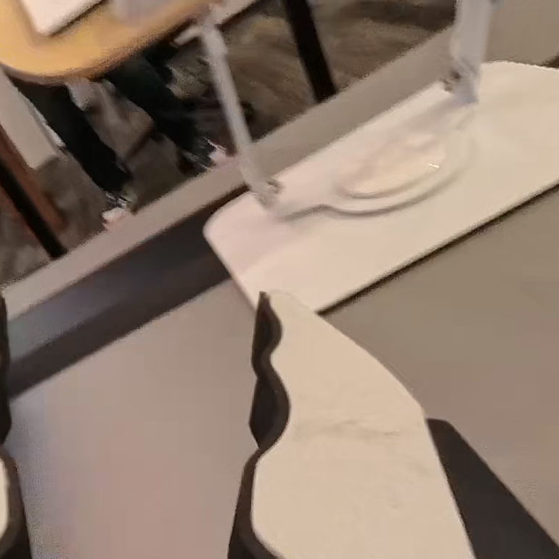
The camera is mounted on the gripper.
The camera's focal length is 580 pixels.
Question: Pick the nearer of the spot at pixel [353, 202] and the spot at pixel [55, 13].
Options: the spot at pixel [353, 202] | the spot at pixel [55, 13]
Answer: the spot at pixel [55, 13]

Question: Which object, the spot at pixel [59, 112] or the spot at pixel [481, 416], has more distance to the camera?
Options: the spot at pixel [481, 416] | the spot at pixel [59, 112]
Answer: the spot at pixel [59, 112]

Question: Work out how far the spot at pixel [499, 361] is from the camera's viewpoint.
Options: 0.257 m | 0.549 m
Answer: 0.257 m

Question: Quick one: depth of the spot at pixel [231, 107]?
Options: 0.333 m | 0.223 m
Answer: 0.333 m

